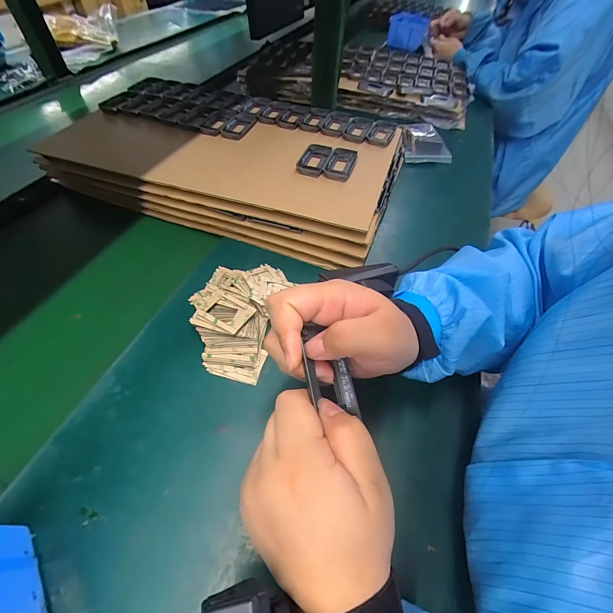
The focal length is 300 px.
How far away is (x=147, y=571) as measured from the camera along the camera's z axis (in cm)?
21.8

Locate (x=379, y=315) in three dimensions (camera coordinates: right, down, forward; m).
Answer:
(0.046, 0.006, 0.191)

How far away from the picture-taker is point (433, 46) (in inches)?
31.88

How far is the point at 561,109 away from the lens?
28.17 inches

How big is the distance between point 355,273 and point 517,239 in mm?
203

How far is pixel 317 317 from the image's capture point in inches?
7.83

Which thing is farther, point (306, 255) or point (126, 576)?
point (306, 255)

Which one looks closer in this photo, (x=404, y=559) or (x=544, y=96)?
(x=404, y=559)

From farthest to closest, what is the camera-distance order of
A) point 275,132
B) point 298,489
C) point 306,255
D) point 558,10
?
point 558,10, point 275,132, point 306,255, point 298,489

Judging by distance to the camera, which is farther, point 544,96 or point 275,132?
point 544,96

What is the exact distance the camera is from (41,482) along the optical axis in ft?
0.795

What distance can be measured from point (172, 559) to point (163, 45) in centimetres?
130.0

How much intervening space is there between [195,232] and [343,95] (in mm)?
475

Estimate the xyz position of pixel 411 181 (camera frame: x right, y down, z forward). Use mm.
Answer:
(184, -218, 529)

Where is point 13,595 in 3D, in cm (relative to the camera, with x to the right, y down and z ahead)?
(-17.6, 17.3, 18.2)

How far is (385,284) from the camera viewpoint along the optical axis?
260 mm

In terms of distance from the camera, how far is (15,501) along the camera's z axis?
0.234 meters

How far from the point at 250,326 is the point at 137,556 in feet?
0.663

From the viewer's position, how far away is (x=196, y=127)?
0.492 metres

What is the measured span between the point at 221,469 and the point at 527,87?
3.047ft

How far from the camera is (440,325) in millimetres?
247

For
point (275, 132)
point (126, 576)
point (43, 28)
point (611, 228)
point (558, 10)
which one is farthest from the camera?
point (43, 28)

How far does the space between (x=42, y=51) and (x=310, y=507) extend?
3.557 feet
